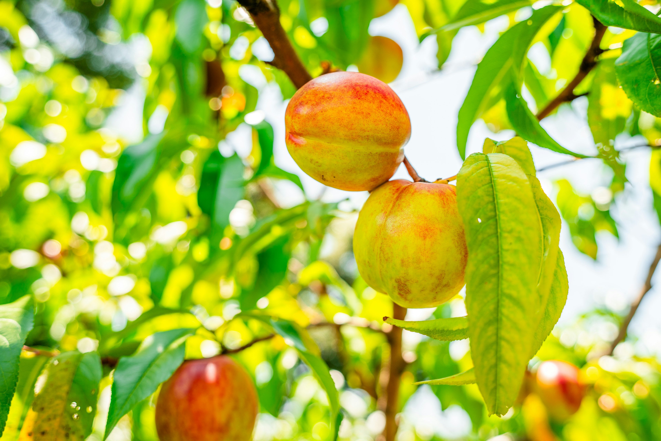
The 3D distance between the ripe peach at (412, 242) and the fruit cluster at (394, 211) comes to 2.3 centimetres.
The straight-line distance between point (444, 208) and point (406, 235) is 2.6 centimetres.
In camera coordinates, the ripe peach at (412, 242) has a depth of 28.6 centimetres.
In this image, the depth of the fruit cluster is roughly 30.0 centimetres.
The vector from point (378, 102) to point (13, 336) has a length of 23.9 centimetres.
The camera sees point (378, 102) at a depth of 31.4 centimetres.
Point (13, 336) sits 30.5 centimetres from the camera.
